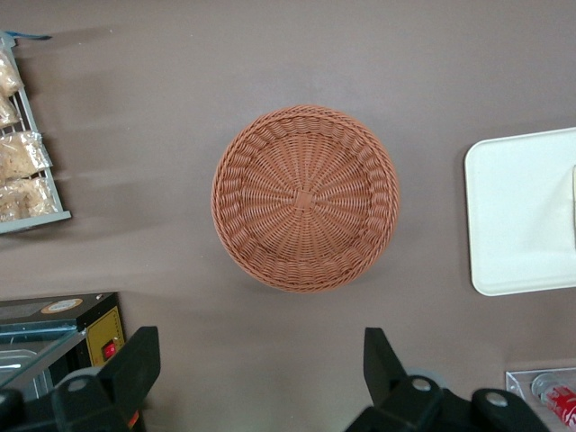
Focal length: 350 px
What is the depth value of the surface at (376, 196) (centimeters)? Tell me briefly.
Answer:
It's roughly 56.5 centimeters from the lens.
Where in the image can you see any basket? Answer "not visible" if you can't see it.
Answer:
(306, 197)
The surface at (165, 211) to the surface at (170, 70), how far (centimeters)? Tell me briefly.
Answer:
Estimated: 23.9 centimeters.
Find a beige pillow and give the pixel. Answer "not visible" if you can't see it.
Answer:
not visible
Guess how far the tray at (517, 216) is from the lens. I need it in centimeters. Tell me briefly. Answer "not visible" if you can't see it.
Answer:
About 58.2 centimeters from the camera.
